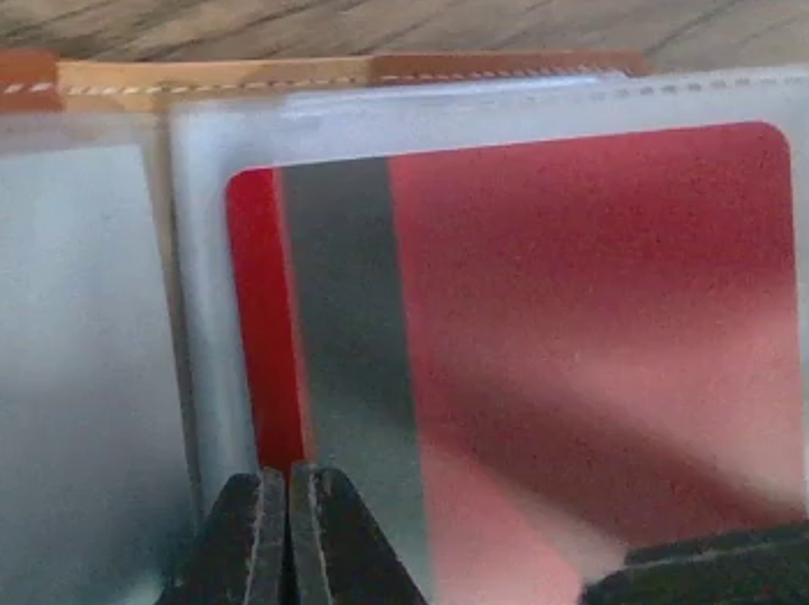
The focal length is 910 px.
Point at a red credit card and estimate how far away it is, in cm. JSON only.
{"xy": [537, 338], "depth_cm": 10.2}
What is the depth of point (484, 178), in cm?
10.1
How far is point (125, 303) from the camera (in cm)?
9.0
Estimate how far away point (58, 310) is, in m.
0.086
